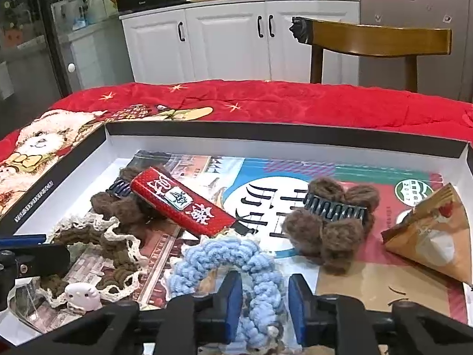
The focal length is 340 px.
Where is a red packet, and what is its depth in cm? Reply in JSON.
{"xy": [169, 197], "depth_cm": 20.2}
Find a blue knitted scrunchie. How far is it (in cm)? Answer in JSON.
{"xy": [230, 250], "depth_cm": 15.6}
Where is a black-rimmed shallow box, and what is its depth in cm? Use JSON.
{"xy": [255, 170], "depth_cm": 26.5}
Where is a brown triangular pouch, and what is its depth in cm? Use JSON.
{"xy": [433, 236], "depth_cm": 15.9}
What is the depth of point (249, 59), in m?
1.648
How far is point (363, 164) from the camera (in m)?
0.254
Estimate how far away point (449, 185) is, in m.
0.150
